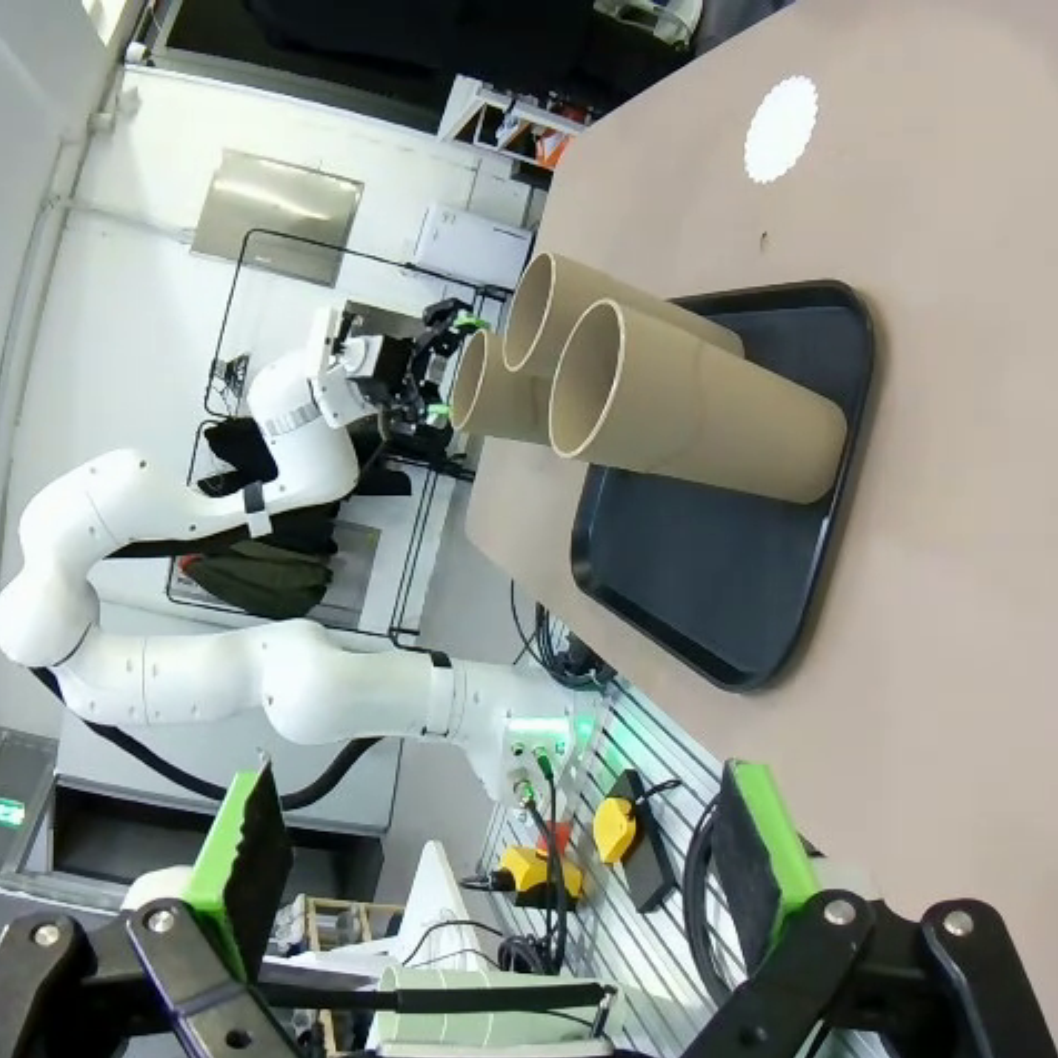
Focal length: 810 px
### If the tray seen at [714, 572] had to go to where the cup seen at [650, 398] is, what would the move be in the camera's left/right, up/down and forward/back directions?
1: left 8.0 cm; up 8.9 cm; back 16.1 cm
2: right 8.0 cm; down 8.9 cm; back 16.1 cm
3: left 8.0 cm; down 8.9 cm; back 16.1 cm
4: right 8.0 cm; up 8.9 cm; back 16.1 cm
1

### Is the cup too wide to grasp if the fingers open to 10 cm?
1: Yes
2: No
2

